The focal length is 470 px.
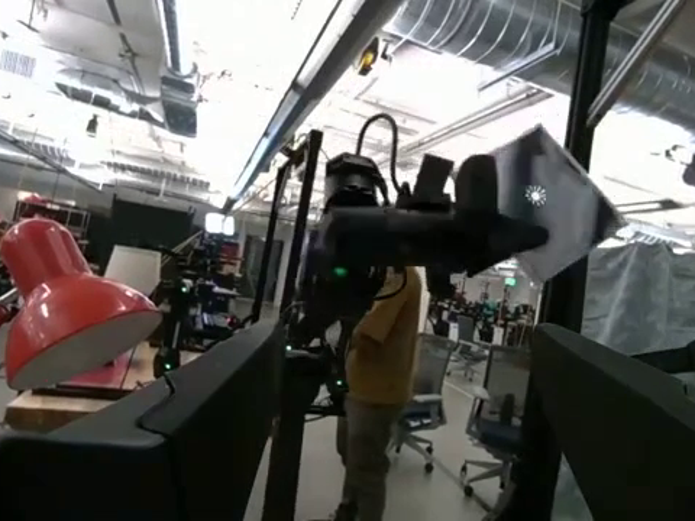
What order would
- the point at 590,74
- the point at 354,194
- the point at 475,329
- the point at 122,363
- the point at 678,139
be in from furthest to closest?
1. the point at 475,329
2. the point at 678,139
3. the point at 122,363
4. the point at 590,74
5. the point at 354,194

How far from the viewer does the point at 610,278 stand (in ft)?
8.086

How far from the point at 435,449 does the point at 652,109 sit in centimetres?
295.7

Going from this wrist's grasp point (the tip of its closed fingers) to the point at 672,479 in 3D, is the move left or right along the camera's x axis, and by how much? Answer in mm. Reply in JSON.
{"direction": "right", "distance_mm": 29}

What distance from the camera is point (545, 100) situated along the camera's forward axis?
137.27 inches

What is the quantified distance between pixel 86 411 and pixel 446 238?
1442 mm

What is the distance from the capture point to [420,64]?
11.977ft

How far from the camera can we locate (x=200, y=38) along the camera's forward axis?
3452 millimetres

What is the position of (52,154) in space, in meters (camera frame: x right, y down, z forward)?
(-3.238, -1.173, 5.331)

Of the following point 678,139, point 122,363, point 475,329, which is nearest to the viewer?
point 122,363

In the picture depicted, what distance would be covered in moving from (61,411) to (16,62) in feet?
13.663

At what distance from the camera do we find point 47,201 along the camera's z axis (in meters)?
5.372

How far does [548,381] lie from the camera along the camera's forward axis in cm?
9.6

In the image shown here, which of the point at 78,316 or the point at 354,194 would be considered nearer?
the point at 78,316

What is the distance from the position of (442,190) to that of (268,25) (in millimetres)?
3186

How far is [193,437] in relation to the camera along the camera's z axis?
0.063 m

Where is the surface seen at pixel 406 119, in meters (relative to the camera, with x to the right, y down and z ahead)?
(0.585, -1.394, 4.613)

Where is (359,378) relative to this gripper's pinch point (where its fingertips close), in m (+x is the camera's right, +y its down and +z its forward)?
(0.038, 0.474, 1.853)

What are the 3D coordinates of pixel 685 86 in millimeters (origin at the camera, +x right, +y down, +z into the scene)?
(2066, -1067, 2723)

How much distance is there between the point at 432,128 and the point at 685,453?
4836 mm

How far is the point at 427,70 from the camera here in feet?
12.240

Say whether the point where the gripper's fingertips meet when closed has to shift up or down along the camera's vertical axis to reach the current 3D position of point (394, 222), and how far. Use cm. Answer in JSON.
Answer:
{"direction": "up", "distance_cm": 5.5}

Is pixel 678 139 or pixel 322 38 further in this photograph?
pixel 678 139

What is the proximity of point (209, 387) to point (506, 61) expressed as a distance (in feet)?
9.468

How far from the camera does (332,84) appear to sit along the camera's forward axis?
8.524 ft

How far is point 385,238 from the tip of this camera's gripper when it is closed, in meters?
0.323

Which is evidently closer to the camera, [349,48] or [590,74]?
[590,74]
